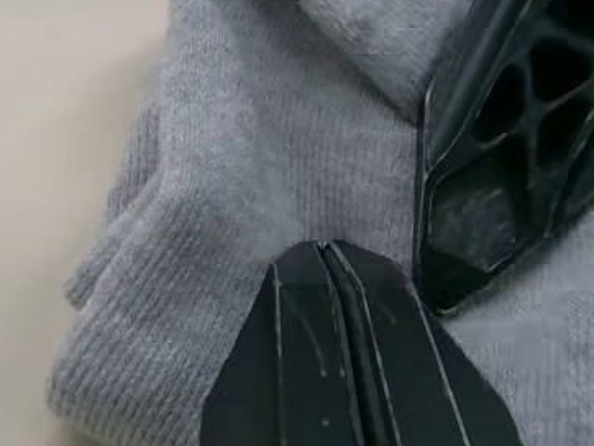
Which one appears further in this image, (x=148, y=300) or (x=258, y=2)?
(x=258, y=2)

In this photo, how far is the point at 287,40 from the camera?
11.8 cm

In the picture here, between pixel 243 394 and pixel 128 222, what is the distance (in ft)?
0.11

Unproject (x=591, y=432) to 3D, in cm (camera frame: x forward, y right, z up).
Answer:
(7.9, 3.5, -2.5)

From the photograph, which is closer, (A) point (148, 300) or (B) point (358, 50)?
(A) point (148, 300)

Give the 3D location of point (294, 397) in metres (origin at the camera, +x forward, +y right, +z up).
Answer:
(0.063, 0.000, -0.017)

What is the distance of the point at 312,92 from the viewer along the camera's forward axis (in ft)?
0.38

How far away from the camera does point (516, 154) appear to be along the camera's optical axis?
99 millimetres

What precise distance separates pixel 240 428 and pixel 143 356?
2.1 cm

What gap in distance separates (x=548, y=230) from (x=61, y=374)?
0.241 ft

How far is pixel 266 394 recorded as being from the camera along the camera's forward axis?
65 mm

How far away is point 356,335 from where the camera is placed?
2.81 inches

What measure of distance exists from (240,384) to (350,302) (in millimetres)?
16

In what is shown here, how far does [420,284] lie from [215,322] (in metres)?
0.03

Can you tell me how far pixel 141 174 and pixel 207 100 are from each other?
0.051 ft

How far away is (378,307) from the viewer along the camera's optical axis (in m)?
0.07

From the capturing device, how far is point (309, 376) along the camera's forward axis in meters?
0.07

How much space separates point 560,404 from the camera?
83 mm

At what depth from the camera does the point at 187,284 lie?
0.273 feet

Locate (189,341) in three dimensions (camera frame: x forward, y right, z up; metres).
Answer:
(0.082, -0.014, -0.015)
